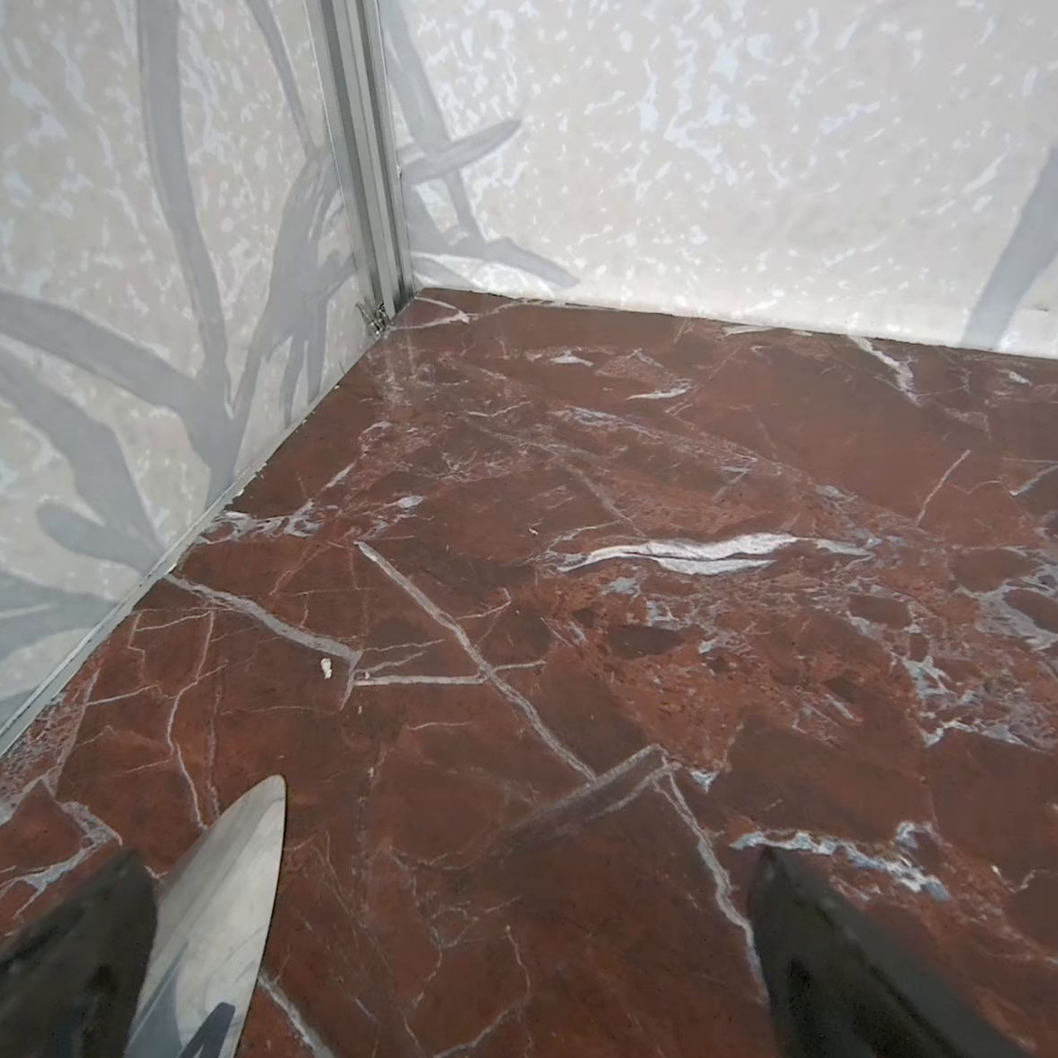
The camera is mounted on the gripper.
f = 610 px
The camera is 198 mm above the work surface.
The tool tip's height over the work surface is 95 mm.
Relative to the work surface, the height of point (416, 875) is 0 mm.
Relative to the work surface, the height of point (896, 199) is 55 mm.
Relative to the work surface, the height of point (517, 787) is 0 mm.
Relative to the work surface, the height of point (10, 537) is 19 mm.
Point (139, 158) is 121 mm above the work surface.
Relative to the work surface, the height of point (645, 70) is 112 mm.
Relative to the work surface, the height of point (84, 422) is 38 mm.
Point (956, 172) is 68 mm above the work surface.
